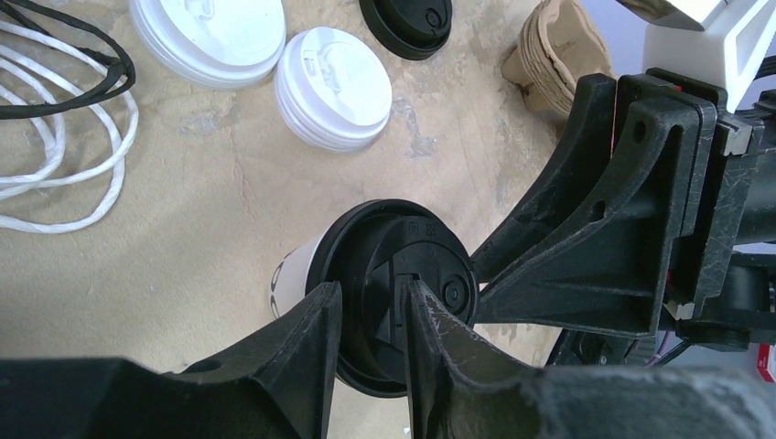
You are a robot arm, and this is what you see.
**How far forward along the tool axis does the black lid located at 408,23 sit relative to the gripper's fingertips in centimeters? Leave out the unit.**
25.4

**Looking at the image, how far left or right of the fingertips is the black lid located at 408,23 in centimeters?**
2.0 to the right

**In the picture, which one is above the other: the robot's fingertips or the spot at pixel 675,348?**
the robot's fingertips

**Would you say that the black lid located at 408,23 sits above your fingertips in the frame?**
yes

